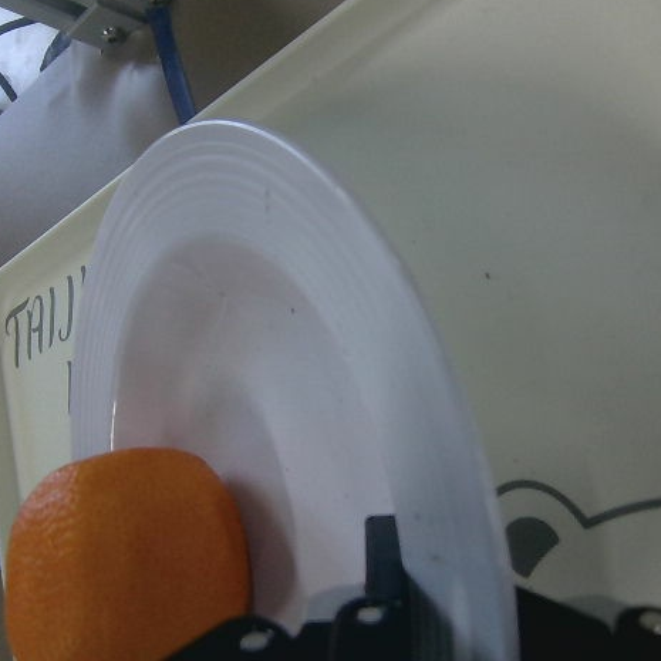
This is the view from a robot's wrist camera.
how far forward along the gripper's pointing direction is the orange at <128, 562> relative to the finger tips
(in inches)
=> About 1.0 inches.
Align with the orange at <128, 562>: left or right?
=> Left.
